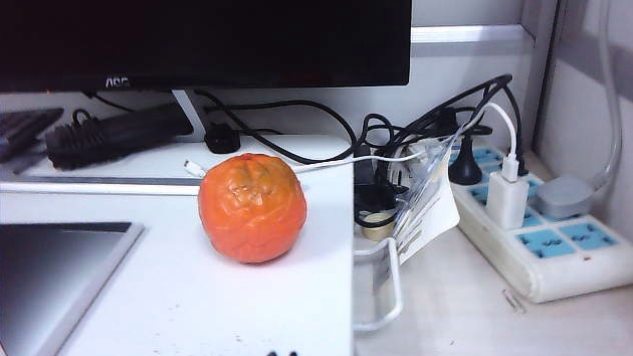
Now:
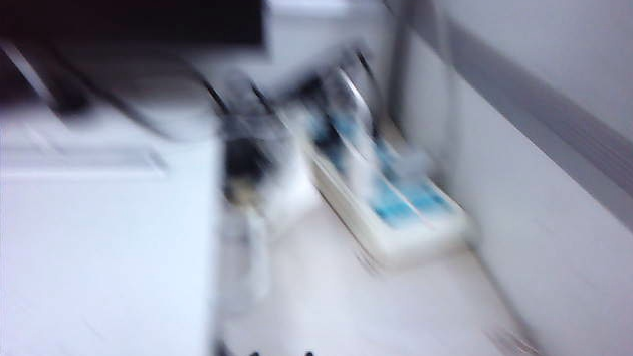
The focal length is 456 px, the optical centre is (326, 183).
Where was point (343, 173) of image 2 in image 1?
[484, 204]
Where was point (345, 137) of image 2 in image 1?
[486, 170]
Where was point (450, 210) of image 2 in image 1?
[616, 248]
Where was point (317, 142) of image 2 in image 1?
[454, 173]
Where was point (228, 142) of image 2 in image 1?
[364, 171]
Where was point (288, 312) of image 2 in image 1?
[427, 343]
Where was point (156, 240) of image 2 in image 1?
[299, 255]
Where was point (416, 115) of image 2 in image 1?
[566, 147]
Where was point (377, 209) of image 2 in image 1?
[526, 242]
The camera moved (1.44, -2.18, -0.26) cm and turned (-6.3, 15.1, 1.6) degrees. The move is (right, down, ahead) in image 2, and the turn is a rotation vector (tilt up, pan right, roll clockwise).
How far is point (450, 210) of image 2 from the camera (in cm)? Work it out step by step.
Same point in image 1: (616, 248)
Lens distortion: small
With the camera's turn undone = (616, 248) rotated by (6.3, -15.1, -1.6) degrees = (468, 187)
Disparity in y = 187 - 210 = -23 px
Pixels from centre = 187 - 183 = 4 px
Depth = (focal length · move down - pixels from centre · move ahead) / disparity = (456 · (-2.18) - 4 · (-0.26)) / (-23) = (-994.08 - (-1.04)) / (-23) = -993.04 / (-23) = 43.2 cm
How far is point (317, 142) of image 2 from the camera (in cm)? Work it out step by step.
Same point in image 1: (454, 173)
Lens distortion: small
With the camera's turn undone = (454, 173) rotated by (6.3, -15.1, -1.6) degrees = (330, 122)
Disparity in y = 122 - 142 = -20 px
Pixels from centre = 122 - 183 = -61 px
Depth = (focal length · move down - pixels from centre · move ahead) / disparity = (456 · (-2.18) - (-61) · (-0.26)) / (-20) = (-994.08 - 15.86) / (-20) = -1009.94 / (-20) = 50.5 cm
